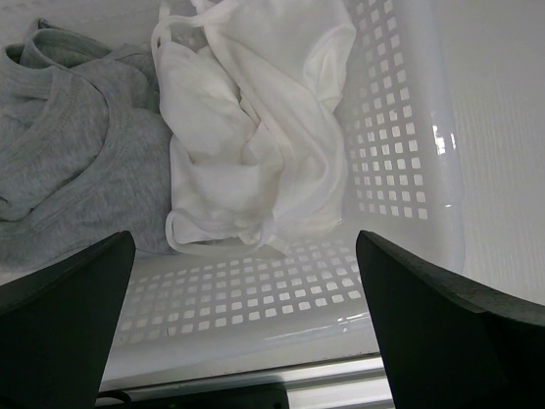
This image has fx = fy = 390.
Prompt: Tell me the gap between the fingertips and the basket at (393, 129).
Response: About 14.4 centimeters

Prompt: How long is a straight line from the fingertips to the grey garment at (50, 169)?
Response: About 14.4 centimeters

